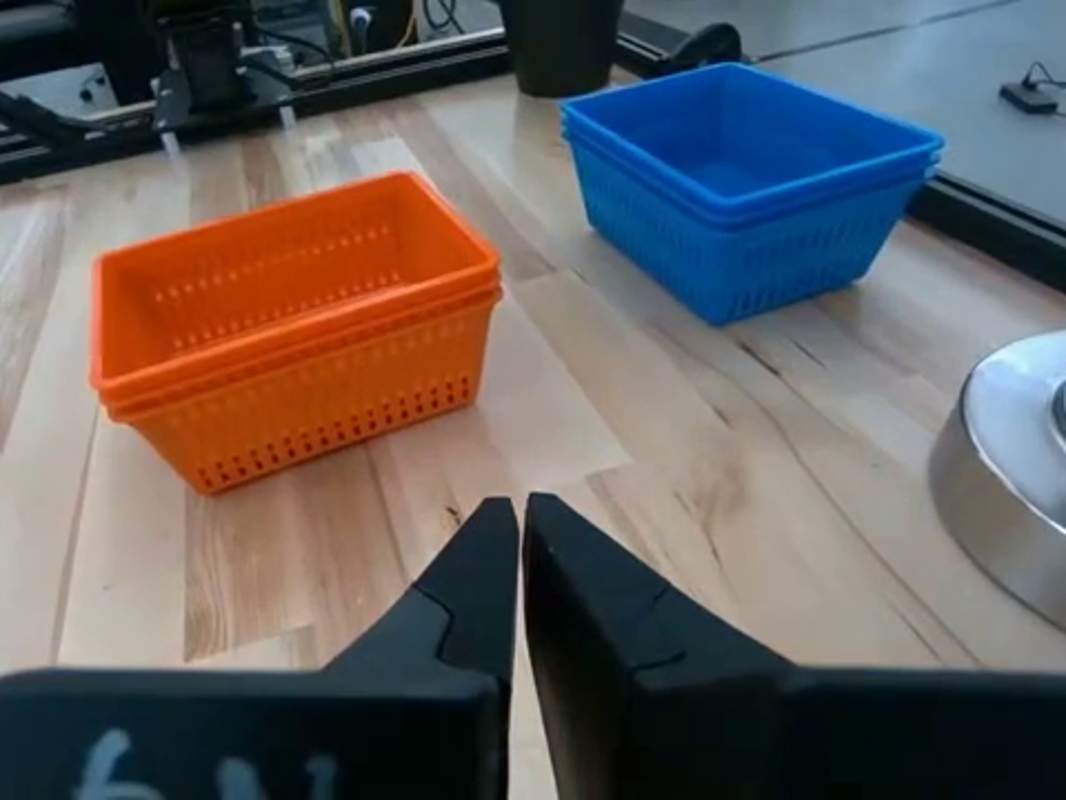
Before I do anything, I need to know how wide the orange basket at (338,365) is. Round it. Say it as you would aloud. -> Fifteen centimetres.
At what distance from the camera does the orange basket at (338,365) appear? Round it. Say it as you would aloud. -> Twenty-eight centimetres.
